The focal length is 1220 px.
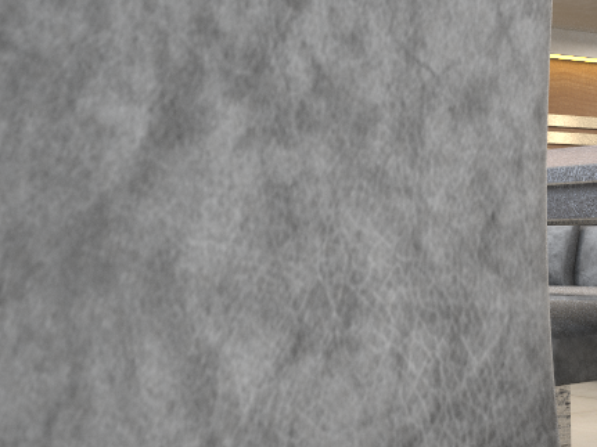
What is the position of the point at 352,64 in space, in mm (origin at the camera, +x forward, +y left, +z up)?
(621, -28, 81)

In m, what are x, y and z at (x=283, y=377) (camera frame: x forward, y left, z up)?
(0.61, 0.01, -0.07)

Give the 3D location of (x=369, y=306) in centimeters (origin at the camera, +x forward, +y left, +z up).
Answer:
(64, -4, -4)

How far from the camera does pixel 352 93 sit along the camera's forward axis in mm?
623

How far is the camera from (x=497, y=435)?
0.70 m

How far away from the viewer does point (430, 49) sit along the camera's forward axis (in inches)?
25.8

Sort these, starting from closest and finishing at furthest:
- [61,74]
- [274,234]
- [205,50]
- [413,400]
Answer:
[61,74], [205,50], [274,234], [413,400]

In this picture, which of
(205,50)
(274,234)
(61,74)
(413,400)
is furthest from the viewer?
(413,400)

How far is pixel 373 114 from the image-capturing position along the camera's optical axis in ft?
2.08

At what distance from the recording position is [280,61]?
0.59 meters

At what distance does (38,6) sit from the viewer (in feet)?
1.67

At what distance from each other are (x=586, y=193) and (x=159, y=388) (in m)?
0.88

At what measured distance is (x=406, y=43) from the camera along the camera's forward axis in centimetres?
64

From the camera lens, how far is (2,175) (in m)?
0.51

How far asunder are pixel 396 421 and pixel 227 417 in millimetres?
109

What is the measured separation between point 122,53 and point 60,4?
0.04 metres

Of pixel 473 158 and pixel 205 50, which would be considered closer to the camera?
pixel 205 50

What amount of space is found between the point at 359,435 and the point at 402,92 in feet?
0.58

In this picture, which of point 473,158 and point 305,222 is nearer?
point 305,222

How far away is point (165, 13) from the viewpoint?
1.80ft

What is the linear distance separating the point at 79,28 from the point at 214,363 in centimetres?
17

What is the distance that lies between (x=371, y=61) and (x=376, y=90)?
0.02m

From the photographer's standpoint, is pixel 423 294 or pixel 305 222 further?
pixel 423 294
